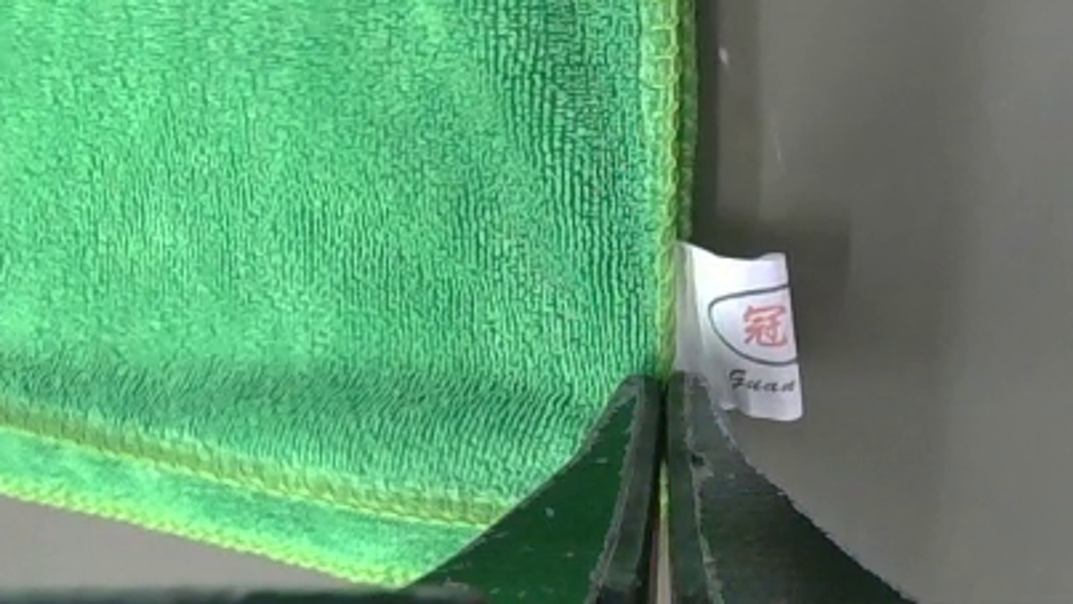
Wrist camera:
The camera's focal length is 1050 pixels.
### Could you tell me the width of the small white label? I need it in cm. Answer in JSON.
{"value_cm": 1.6}

